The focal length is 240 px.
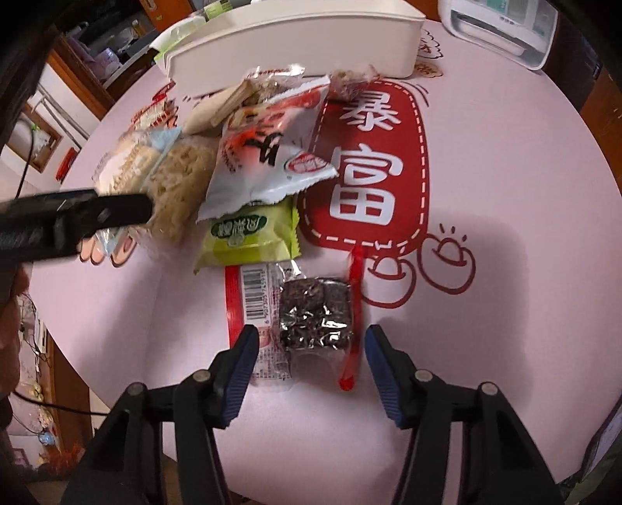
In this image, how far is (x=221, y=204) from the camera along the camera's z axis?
13.2 cm

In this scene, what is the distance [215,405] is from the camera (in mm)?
65

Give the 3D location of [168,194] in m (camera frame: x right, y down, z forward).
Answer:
(-0.105, -0.054, 0.147)

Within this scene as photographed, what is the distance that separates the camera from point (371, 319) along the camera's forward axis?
0.426ft

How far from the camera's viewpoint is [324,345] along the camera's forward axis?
0.367 feet

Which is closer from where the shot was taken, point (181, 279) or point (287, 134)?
point (287, 134)

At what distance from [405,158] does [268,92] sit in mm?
128

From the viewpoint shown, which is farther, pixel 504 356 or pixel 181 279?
pixel 181 279

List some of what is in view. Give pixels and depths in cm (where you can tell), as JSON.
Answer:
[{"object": "green pack", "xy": [249, 236], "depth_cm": 13.4}, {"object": "white dispenser", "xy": [501, 27]}, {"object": "red-edged clear wrapper", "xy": [315, 311]}, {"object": "red-and-white pack", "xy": [265, 155], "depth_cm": 11.1}]

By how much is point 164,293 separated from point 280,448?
0.449 feet

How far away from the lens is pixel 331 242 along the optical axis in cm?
14.7

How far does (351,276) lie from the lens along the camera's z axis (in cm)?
13.8

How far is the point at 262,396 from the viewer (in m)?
0.126

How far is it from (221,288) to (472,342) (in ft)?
0.538

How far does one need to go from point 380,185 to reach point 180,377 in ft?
0.638

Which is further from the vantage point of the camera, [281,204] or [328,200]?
[328,200]

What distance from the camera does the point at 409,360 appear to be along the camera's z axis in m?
0.085

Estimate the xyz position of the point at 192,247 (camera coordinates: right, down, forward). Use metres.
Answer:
(-0.089, -0.015, 0.161)
